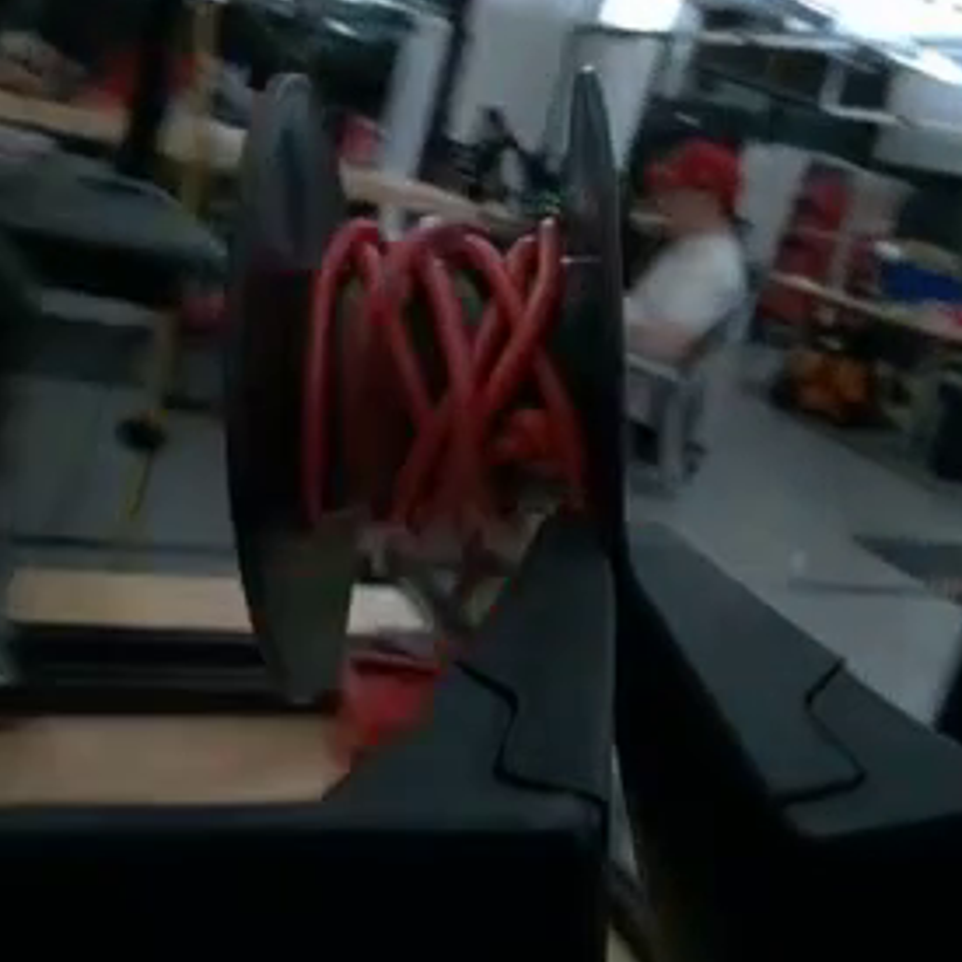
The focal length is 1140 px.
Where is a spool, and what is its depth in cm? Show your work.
Pixel: (306, 512)
Edges: (229, 391), (621, 382)
Size in the image = √((621 - 229)² + (391 - 382)²) = 392 px
Real size ≈ 3.8 cm
Distance from the camera = focal length × real size / size in the image = 1140 × 3.8 / 392 = 11.1 cm
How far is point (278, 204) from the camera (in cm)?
11.7
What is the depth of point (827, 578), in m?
3.673
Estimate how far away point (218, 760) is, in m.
0.621
